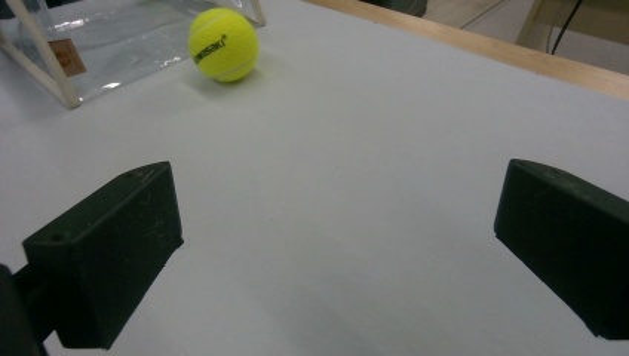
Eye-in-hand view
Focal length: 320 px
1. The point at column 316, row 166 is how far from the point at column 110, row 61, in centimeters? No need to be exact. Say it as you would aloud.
Twenty-nine centimetres.
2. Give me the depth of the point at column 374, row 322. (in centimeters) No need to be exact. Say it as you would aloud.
Seventeen centimetres.
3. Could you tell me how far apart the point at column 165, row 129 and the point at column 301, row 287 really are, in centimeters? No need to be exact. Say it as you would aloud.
Nineteen centimetres.
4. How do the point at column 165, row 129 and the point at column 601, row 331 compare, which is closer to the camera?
The point at column 601, row 331.
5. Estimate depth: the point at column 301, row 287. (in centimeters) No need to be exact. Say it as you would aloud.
Eighteen centimetres.
